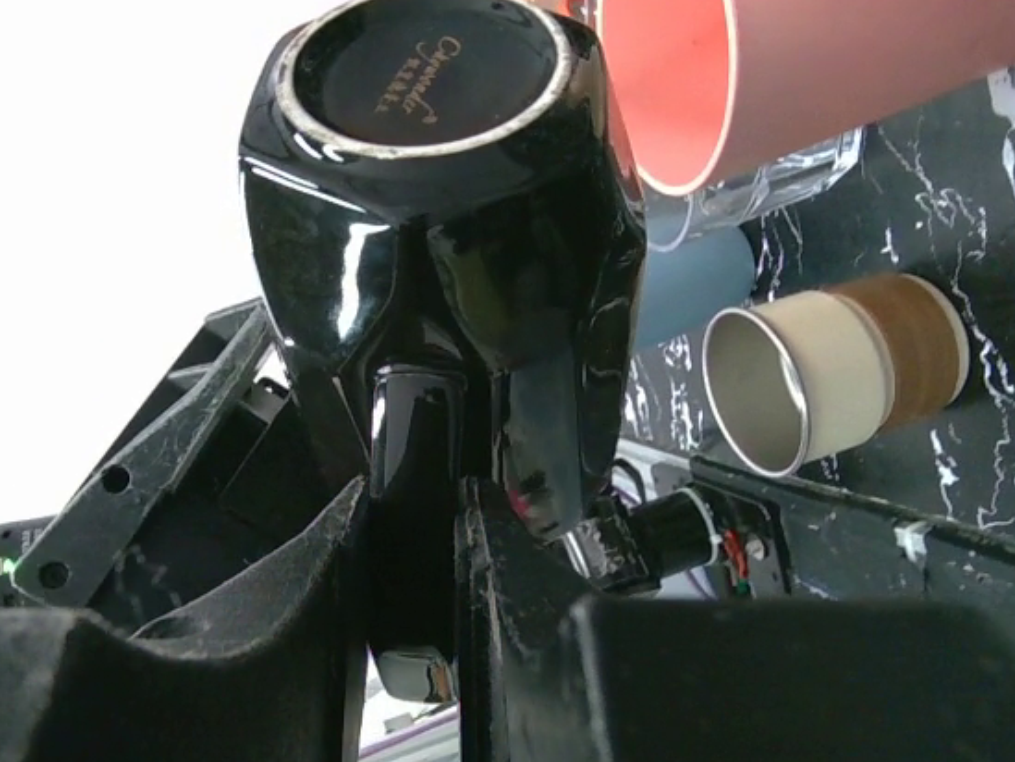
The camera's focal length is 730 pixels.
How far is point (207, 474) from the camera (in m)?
0.232
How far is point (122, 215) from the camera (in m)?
0.790
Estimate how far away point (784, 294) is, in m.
0.413
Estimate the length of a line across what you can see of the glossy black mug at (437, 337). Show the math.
Actual span ≈ 6.5 cm
Endpoints: (292, 379), (639, 281)
Apparent span = √((639 − 292)² + (379 − 281)²) = 361 px
